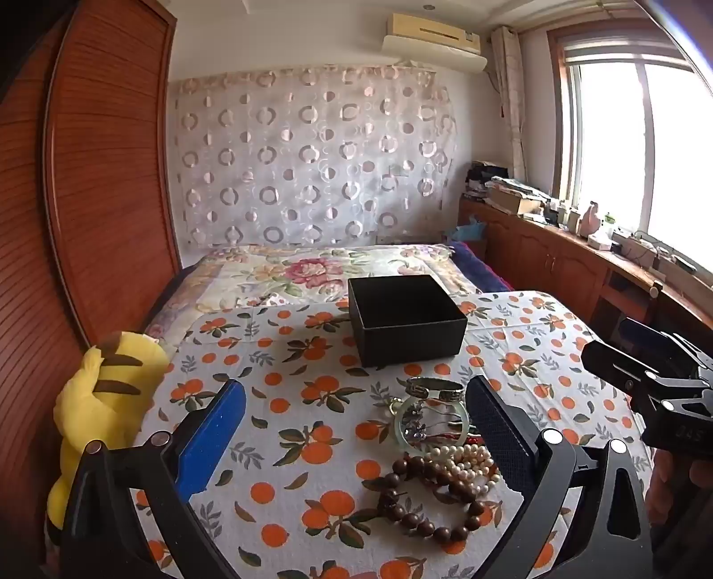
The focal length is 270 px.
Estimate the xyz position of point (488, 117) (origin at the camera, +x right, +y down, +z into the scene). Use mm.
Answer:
(1178, -1655, 1816)

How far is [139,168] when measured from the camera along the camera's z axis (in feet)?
2.418

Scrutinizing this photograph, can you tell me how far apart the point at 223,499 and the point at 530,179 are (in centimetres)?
249.0

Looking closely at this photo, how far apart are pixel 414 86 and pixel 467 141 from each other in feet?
2.184

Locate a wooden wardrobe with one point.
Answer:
(102, 178)

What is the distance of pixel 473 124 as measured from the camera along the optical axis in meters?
1.851

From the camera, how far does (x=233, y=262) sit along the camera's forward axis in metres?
1.245

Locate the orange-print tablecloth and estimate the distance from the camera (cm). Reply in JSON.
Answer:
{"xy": [284, 445], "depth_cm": 22.4}

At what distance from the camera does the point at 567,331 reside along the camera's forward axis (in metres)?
0.367

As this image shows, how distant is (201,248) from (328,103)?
5.054 ft

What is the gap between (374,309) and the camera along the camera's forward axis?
41.0 centimetres

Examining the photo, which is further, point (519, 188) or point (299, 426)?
point (519, 188)

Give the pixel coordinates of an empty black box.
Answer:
[403, 320]

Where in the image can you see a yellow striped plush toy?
(102, 414)

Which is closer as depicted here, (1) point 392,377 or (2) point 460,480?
(2) point 460,480

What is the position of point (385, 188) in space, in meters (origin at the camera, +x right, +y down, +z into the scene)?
(0.239, -0.919, 2.061)

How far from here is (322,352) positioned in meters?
0.341

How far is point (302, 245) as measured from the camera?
2.178 meters

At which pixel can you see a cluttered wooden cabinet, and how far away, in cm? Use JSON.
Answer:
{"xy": [556, 250], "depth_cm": 123.7}

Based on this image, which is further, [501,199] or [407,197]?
[407,197]

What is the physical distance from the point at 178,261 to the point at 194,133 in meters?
1.218

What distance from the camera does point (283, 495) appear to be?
179mm

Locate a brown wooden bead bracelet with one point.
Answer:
(428,499)
